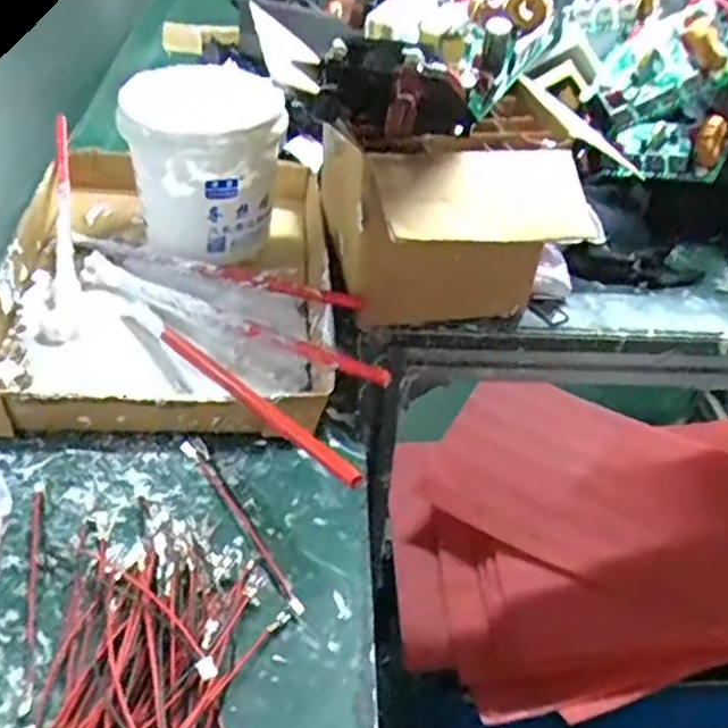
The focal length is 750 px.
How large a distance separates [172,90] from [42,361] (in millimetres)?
237

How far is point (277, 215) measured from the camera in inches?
27.65

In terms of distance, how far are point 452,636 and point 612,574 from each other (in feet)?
0.706

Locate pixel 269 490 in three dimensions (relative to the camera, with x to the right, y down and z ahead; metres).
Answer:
(-0.057, 0.077, 0.451)

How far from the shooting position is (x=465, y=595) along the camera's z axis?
37.48 inches

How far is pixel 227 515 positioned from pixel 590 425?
2.554ft

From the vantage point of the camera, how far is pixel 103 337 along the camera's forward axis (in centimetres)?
53.8

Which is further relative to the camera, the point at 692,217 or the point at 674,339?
the point at 692,217

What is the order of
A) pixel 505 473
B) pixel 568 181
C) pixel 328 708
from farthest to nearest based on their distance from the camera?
pixel 505 473 → pixel 568 181 → pixel 328 708

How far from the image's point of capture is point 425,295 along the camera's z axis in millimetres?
589

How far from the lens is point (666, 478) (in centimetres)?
107.7

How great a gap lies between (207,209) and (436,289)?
0.188 meters

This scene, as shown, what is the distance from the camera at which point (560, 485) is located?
992 millimetres

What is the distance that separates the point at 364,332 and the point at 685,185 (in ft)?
1.092

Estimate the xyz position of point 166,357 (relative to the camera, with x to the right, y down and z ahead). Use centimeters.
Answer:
(-14.0, -0.5, 52.8)

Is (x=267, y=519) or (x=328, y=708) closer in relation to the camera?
(x=328, y=708)

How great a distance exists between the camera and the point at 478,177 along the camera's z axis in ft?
1.586

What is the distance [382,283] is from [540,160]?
0.441 feet

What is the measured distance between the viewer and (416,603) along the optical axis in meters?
0.961

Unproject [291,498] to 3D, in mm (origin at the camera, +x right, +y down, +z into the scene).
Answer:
(-44, 81, 449)

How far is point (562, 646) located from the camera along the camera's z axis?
2.954 feet

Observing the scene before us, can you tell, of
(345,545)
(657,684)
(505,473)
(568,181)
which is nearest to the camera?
(345,545)
